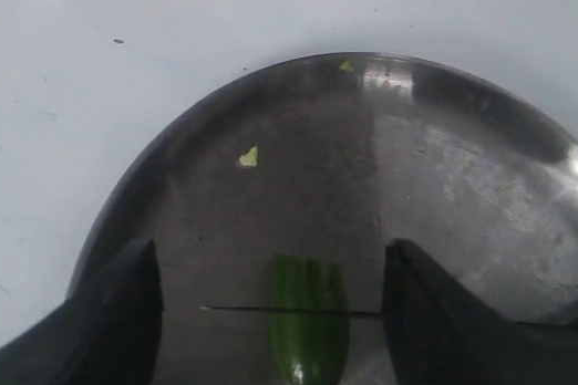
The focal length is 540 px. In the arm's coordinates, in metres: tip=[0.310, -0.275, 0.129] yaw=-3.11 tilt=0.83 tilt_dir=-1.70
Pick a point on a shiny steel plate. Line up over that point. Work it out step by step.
Shiny steel plate: pixel (456, 147)
Spot straight below the gripper: (224, 336)
Gap right in the picture ~ 0.111 m
Gap up in the picture ~ 0.090 m
Picture right, in the arm's axes = (cos(yaw), sin(yaw)) = (cos(-3.11), sin(-3.11)) = (-1.000, -0.032)
Picture up, in the arm's axes = (-sin(yaw), cos(yaw)) = (0.032, -1.000)
Move = gap right * picture right + gap up * picture up = 0.111 * (-1.000, -0.032) + 0.090 * (0.032, -1.000) = (-0.108, -0.094) m
New position = tip + move = (0.310, -0.275) + (-0.108, -0.094) = (0.202, -0.369) m
Distance to move = sqrt((-0.108)**2 + (-0.094)**2) = 0.143 m
Lined up before the move (within 0.02 m)? 0.143 >= 0.02, so no
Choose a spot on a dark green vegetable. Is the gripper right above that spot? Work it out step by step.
Dark green vegetable: pixel (309, 330)
Spot straight below the gripper: (224, 336)
Gap right in the picture ~ 0.029 m
Gap up in the picture ~ 0.000 m
Picture right, in the arm's axes = (cos(yaw), sin(yaw)) = (cos(-3.11), sin(-3.11)) = (-1.000, -0.032)
Picture up, in the arm's axes = (-sin(yaw), cos(yaw)) = (0.032, -1.000)
Move = gap right * picture right + gap up * picture up = 0.029 * (-1.000, -0.032) + 0.000 * (0.032, -1.000) = (-0.029, -0.001) m
New position = tip + move = (0.310, -0.275) + (-0.029, -0.001) = (0.281, -0.276) m
Distance to move = sqrt((-0.029)**2 + (-0.001)**2) = 0.029 m
Lined up (within 0.02 m)? 0.029 >= 0.02, so no
